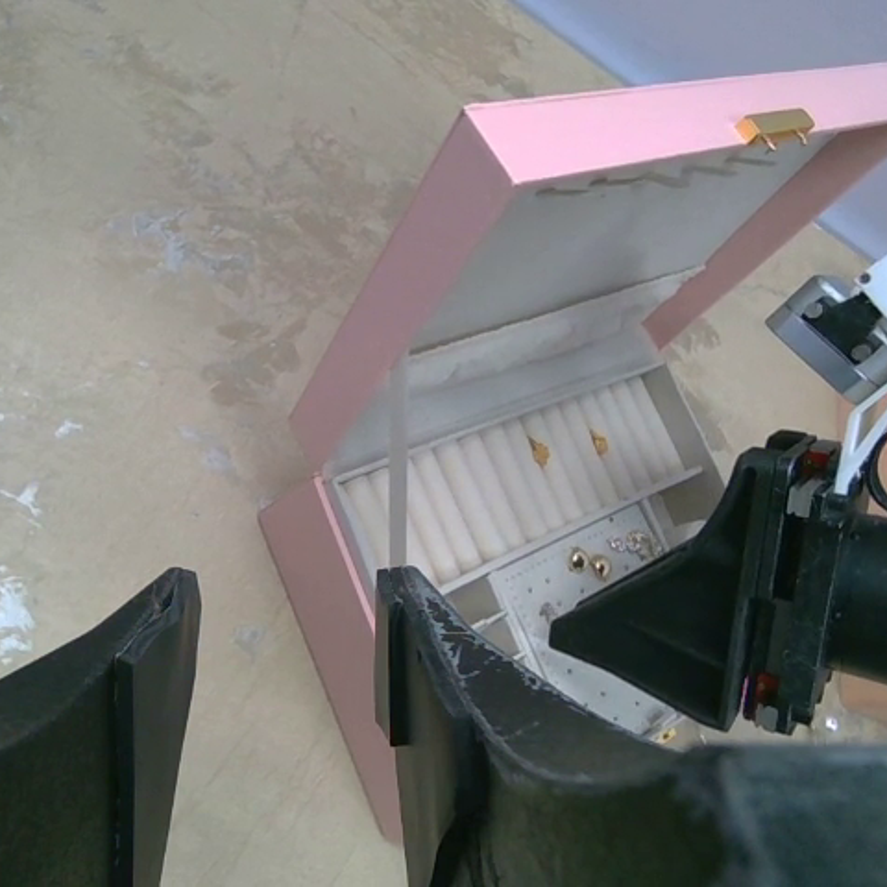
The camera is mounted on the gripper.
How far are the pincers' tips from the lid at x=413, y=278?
12.6 centimetres
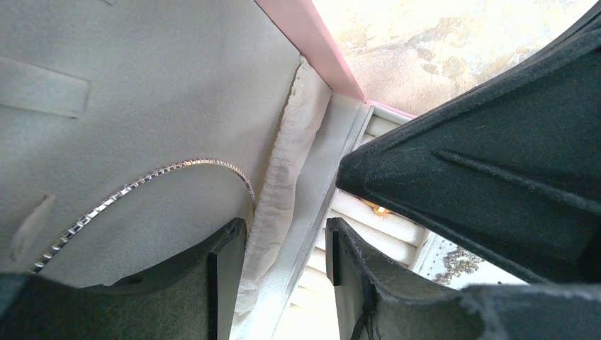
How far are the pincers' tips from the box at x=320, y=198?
4.2 centimetres
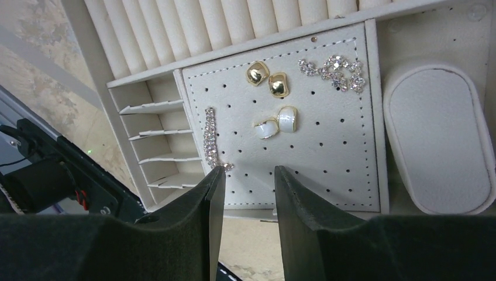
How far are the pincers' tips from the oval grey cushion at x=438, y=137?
9.3 centimetres
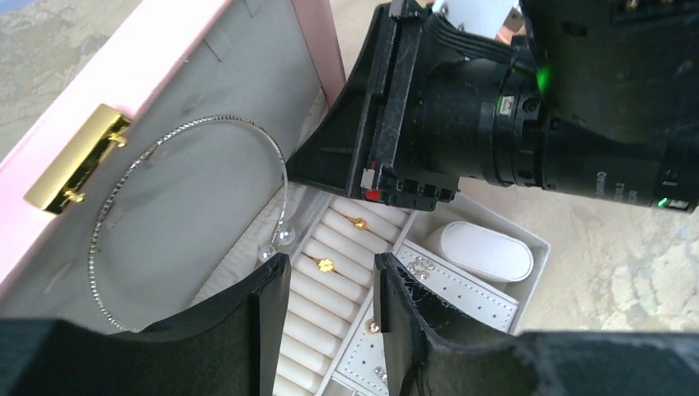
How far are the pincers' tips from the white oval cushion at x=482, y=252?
15.1 centimetres
